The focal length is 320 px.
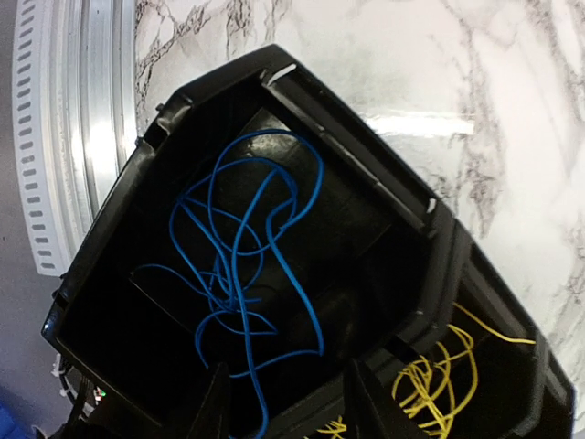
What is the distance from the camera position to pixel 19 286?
21.7cm

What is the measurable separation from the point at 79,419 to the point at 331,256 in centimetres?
20.2

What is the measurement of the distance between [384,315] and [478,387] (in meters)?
0.125

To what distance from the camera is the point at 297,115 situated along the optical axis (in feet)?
0.400

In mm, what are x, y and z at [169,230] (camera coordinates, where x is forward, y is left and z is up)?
(183, 70, -8)

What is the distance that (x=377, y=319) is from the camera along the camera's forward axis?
122 mm

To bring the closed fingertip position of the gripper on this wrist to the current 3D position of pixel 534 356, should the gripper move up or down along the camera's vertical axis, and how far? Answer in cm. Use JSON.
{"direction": "down", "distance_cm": 3.4}

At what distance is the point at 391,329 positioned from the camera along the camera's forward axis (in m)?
0.108

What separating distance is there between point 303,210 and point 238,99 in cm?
7.5

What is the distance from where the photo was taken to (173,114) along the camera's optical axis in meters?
0.094

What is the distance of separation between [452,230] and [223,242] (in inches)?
4.93

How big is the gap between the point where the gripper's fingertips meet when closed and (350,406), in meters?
0.022

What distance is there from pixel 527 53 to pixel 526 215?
0.353ft

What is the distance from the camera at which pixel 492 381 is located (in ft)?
0.515

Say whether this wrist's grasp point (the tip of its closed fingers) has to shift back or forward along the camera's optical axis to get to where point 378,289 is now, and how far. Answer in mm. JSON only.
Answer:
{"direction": "forward", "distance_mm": 46}

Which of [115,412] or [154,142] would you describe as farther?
[115,412]

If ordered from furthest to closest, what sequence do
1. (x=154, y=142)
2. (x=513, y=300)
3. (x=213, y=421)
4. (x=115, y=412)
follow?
(x=115, y=412)
(x=513, y=300)
(x=154, y=142)
(x=213, y=421)

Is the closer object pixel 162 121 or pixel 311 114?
pixel 162 121

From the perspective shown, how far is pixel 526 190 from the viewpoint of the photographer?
0.164 metres

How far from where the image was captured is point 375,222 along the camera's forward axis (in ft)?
0.572

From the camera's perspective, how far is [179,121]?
9.4cm

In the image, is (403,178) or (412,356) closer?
(412,356)

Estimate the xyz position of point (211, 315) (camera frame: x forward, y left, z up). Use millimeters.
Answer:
(193, 47, -63)

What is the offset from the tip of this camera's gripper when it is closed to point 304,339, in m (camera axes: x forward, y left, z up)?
(0.074, -0.010, -0.017)

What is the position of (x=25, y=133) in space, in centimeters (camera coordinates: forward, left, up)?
(18.1, 20.2, 6.5)

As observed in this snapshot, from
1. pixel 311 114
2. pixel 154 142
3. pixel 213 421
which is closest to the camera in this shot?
pixel 213 421

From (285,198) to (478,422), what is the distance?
18.7 centimetres
